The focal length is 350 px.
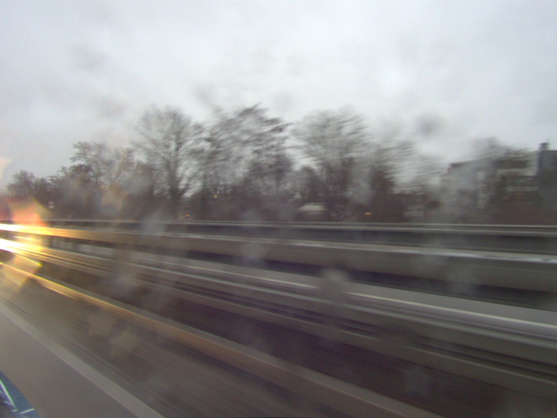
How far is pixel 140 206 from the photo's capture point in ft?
128

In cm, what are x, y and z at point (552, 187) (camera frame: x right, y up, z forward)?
(5022, 386, 6437)

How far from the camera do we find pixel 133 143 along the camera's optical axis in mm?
33238

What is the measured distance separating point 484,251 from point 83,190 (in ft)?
191

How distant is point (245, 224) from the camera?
79.1ft

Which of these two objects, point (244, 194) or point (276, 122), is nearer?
point (276, 122)

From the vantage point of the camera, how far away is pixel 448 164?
20.9m

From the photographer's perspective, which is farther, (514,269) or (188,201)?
(188,201)

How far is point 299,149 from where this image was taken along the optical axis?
2494 cm

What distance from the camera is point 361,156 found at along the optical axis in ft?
70.3

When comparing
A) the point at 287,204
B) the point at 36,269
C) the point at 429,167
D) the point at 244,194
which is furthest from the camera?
the point at 244,194

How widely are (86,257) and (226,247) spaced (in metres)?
4.76

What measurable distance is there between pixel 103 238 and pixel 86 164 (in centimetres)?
5427

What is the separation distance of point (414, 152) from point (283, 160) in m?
12.0

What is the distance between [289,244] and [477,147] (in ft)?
122

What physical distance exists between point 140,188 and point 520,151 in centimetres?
3930

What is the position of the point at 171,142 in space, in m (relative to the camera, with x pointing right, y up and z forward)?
(-10.26, 6.19, 32.99)

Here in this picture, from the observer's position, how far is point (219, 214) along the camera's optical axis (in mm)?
32459

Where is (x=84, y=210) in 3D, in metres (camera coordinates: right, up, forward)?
(-30.14, -0.31, 53.62)

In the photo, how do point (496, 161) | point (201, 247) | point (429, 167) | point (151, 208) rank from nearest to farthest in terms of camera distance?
point (201, 247)
point (429, 167)
point (496, 161)
point (151, 208)

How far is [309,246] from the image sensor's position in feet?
15.1

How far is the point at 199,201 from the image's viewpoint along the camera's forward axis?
110ft

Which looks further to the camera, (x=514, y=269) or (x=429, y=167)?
(x=429, y=167)
